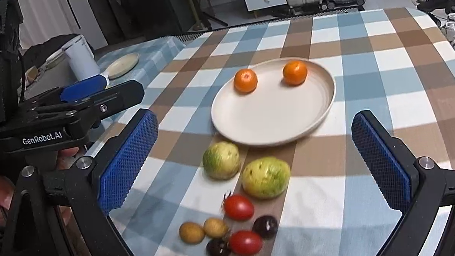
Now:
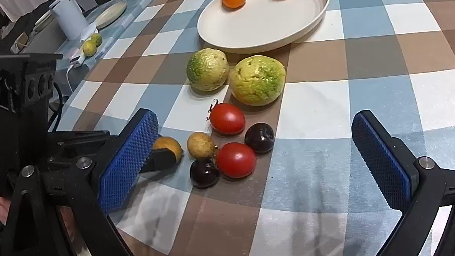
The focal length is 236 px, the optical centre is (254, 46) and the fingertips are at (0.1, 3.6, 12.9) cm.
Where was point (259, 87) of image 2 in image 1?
[267, 187]
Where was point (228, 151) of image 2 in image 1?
[239, 236]
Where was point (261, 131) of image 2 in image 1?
[267, 221]
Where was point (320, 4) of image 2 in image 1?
[326, 98]
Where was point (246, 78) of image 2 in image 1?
[257, 179]
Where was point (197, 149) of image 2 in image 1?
[213, 232]
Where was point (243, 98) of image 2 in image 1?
[253, 193]
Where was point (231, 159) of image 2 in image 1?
[241, 242]
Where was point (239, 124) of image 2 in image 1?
[249, 213]
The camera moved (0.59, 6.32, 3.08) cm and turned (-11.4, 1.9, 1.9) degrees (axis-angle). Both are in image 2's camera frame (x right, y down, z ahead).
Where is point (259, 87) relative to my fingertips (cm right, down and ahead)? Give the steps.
Match in image 1: (267, 187)
Lens distortion: too large to triangulate
Depth by eye: about 20.5 cm
Right of the camera = (x - centre x) * depth / focal length = (259 - 254) * 20.5 / 236 = 0.4 cm
Down from the camera = (y - centre y) * depth / focal length = (87 - 46) * 20.5 / 236 = 3.6 cm
Offset = (right, down, depth) - fingertips = (0.4, 3.6, 20.5) - (0.1, 3.6, 12.9) = (0.3, 0.0, 7.6) cm
If I closed now, would that point be between the fingertips? no
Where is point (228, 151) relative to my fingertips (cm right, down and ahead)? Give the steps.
Match in image 1: (239, 236)
Lens distortion: too large to triangulate
Depth by eye: about 17.2 cm
Right of the camera: about -2.1 cm
Down from the camera: about 8.2 cm
Offset = (right, down, depth) - fingertips = (-2.1, 8.2, 17.2) - (0.1, 3.6, 12.9) = (-2.2, 4.6, 4.3) cm
If I closed now, would that point be between the fingertips? no
